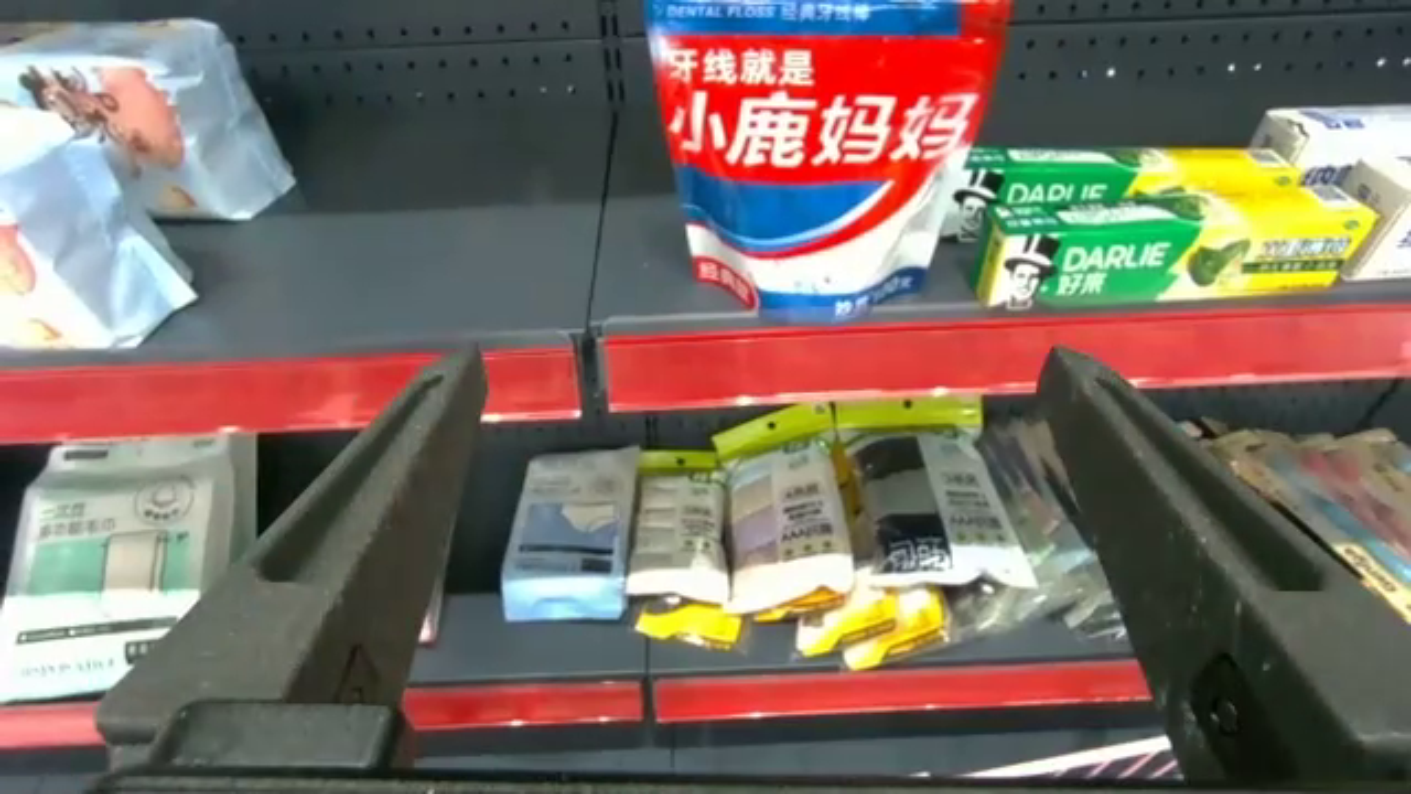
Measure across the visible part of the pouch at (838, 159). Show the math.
Physical size: about 13.3 cm
Endpoints: (673, 159), (964, 159)
Size in the image = 964 - 673 = 291 px
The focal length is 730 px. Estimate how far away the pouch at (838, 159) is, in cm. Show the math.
Depth = focal length * physical size / size in the image = 730 * 13.3 / 291 = 33.4 cm
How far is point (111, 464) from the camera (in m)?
0.723
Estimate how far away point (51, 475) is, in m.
0.713
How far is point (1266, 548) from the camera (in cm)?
8.2
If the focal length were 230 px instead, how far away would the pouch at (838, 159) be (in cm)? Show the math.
Depth = focal length * physical size / size in the image = 230 * 13.3 / 291 = 10.5 cm
